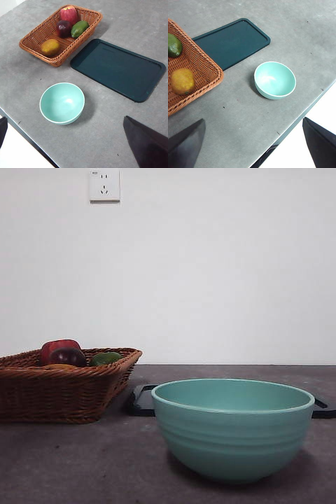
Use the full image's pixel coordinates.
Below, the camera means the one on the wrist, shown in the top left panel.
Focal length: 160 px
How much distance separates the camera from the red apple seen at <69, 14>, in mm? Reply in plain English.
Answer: The camera is 603 mm from the red apple seen at <69, 14>.
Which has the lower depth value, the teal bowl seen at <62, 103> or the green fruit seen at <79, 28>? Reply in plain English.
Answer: Pretty sure it's the teal bowl.
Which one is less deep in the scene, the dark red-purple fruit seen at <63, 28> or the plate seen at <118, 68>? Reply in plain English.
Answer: The plate is in front.
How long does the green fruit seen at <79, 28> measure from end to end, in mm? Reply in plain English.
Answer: I'd put the green fruit seen at <79, 28> at 74 mm.
